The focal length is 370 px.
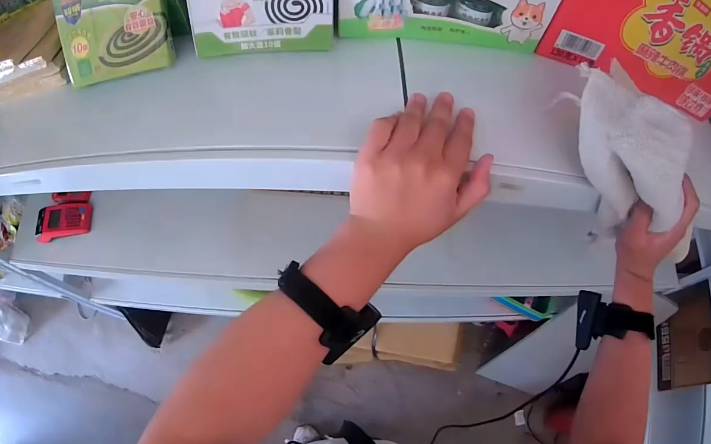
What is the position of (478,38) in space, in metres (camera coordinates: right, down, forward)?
(0.138, -0.203, 0.349)

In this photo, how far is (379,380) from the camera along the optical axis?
1442mm

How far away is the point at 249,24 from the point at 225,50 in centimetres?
3.7

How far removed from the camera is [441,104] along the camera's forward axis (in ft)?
1.01

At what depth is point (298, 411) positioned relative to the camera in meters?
1.35

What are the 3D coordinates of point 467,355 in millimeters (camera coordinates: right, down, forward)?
(486, 558, 1430)

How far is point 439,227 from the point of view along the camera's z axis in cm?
29.5

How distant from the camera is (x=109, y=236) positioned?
0.69 meters

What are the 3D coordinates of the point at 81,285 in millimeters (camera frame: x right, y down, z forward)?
(-892, 195, 931)

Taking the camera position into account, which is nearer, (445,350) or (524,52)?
(524,52)

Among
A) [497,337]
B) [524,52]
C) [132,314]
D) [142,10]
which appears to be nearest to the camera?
[142,10]

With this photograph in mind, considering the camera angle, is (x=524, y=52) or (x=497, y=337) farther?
(x=497, y=337)

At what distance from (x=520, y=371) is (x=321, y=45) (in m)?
1.56

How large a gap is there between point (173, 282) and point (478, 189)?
33.89 inches

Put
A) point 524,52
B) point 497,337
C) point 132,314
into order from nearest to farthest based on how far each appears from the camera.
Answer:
point 524,52, point 132,314, point 497,337

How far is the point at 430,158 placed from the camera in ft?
0.87

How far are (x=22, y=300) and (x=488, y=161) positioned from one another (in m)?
2.19

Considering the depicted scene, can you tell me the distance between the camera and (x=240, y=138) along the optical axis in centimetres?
35.4

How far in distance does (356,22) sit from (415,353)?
4.174 feet

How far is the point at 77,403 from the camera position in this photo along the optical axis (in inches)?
47.00

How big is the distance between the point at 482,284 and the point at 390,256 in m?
0.74

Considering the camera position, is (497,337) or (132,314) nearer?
(132,314)

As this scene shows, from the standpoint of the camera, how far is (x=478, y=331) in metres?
1.44
